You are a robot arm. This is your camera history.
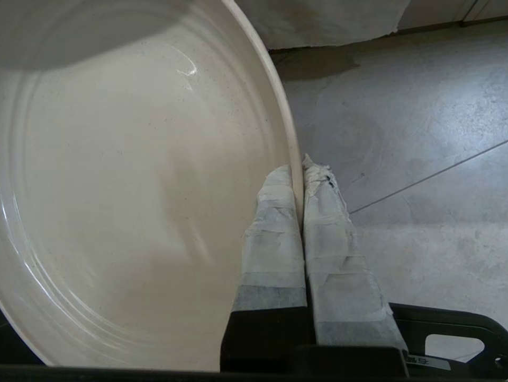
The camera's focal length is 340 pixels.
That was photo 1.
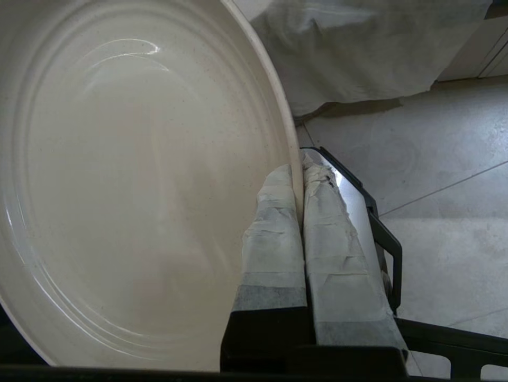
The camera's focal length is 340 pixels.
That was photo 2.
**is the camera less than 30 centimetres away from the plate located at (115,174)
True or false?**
True.

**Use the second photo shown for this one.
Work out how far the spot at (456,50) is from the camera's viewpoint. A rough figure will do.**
53 centimetres.

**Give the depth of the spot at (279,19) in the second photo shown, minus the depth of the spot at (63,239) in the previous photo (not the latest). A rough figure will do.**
31 centimetres.

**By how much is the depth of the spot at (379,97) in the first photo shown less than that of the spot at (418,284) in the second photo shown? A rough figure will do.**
26 centimetres.

